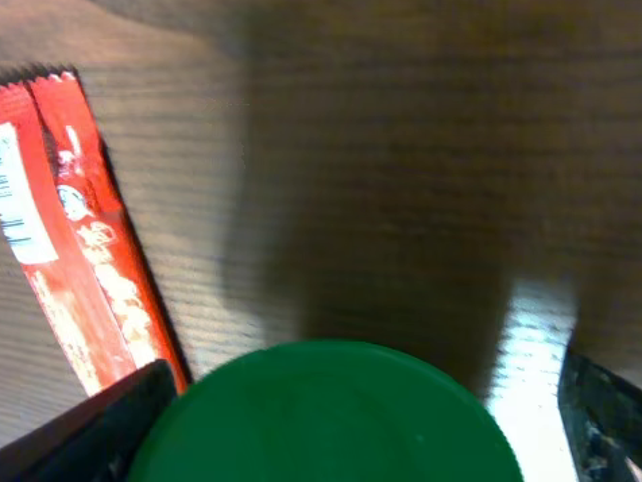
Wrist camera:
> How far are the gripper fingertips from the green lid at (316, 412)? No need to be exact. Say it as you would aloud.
two centimetres
